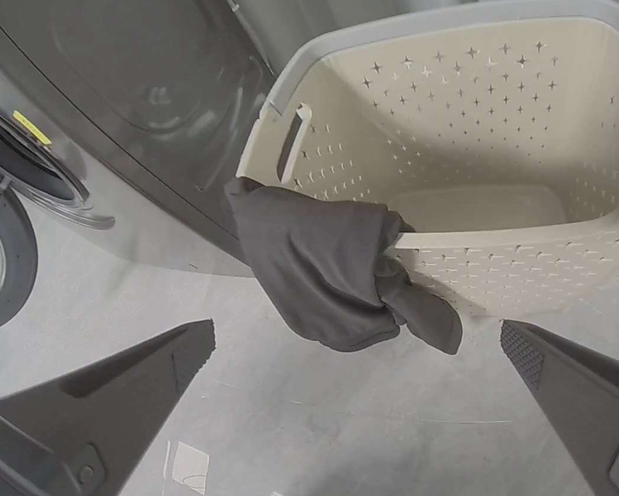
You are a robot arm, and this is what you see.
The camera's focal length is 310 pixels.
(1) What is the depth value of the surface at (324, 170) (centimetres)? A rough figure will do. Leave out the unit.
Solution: 39
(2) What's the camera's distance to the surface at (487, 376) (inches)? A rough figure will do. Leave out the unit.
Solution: 16
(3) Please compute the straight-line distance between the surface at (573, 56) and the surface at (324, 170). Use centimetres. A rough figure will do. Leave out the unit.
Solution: 34
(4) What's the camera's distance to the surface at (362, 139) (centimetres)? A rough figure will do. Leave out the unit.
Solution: 44
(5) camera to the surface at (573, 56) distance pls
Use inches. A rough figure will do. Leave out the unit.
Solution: 9
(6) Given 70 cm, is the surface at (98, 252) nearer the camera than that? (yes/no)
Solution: No.
